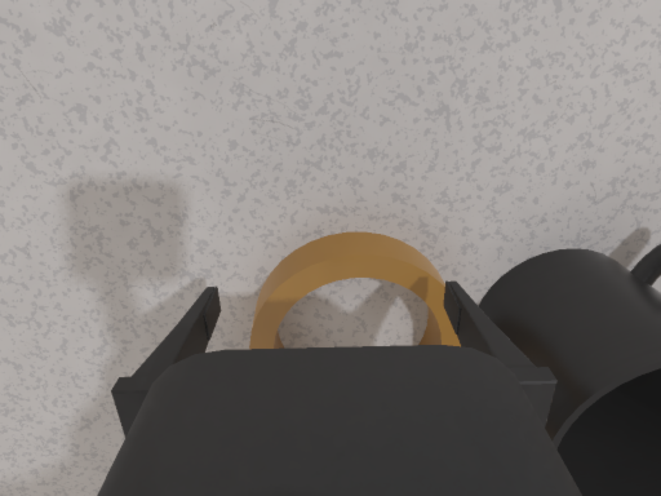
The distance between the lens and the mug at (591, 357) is 6 inches.
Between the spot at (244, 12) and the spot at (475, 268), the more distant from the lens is the spot at (475, 268).
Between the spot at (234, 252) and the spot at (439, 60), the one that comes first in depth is the spot at (439, 60).
